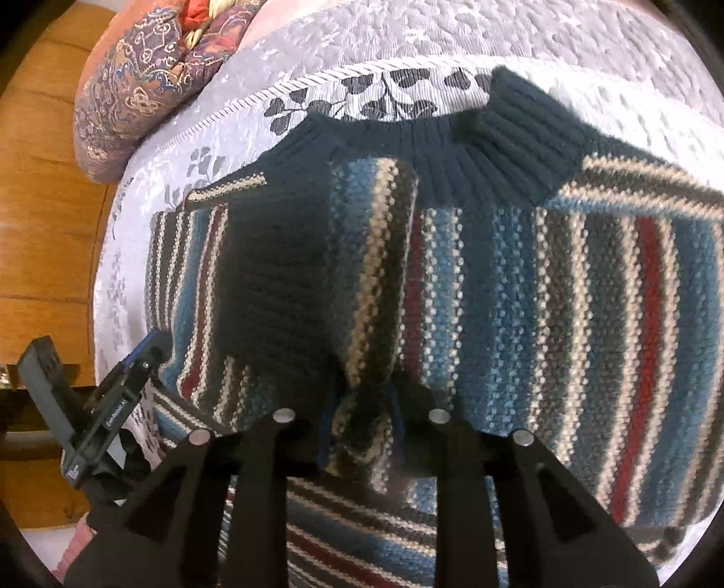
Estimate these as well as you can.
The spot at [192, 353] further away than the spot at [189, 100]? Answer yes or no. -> No
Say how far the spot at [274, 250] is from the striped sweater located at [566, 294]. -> Approximately 0.138 m
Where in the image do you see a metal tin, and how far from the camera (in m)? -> Not in frame
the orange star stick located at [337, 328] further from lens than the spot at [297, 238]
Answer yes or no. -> Orange star stick not visible
